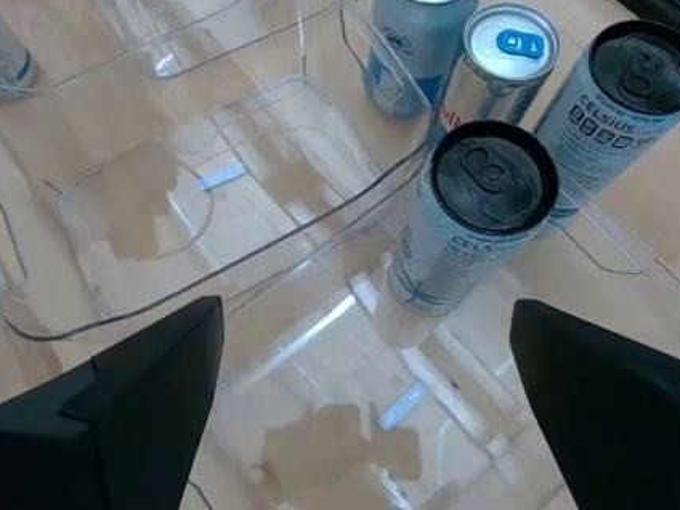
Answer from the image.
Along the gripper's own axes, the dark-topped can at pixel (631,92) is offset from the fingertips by thirteen centimetres to the right, three centimetres up and fifteen centimetres forward.
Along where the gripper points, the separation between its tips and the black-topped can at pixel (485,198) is eleven centimetres.
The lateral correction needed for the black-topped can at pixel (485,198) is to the right.
